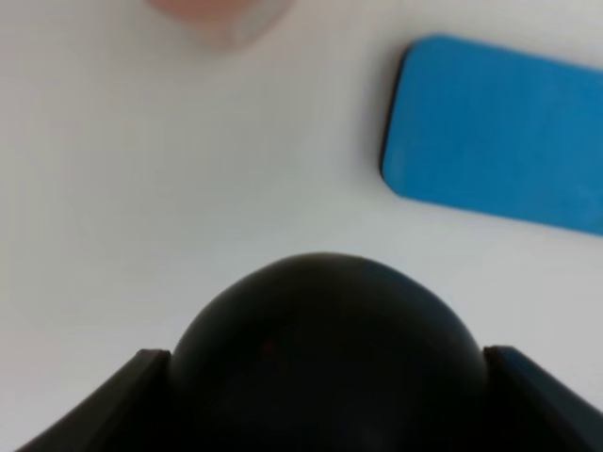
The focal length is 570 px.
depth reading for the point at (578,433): 8.5 centimetres
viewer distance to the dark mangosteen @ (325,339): 8.2 centimetres
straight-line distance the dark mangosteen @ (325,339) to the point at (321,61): 13.0 centimetres
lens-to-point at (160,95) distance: 18.4 centimetres
